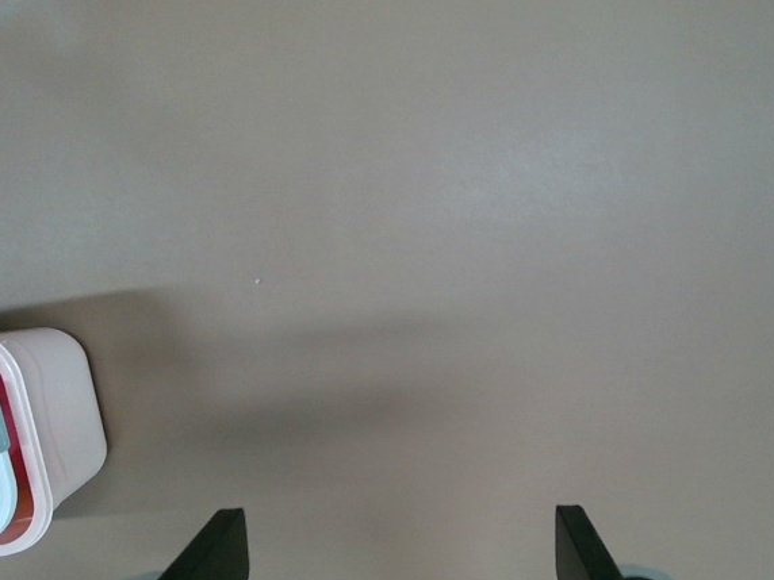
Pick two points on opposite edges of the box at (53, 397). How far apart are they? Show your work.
Physical size ~ 20.6 cm
Endpoints: (53, 329), (53, 513)
Apparent size = 513 - 329 = 184 px
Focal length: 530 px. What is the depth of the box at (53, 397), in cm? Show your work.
Distance from the camera = focal length * physical size / apparent size = 530 * 20.6 / 184 = 59.3 cm
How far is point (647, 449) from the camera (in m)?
0.631
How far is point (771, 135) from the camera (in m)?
0.566
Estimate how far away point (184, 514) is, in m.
0.665
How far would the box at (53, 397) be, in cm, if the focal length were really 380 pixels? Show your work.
Distance from the camera = focal length * physical size / apparent size = 380 * 20.6 / 184 = 42.5 cm
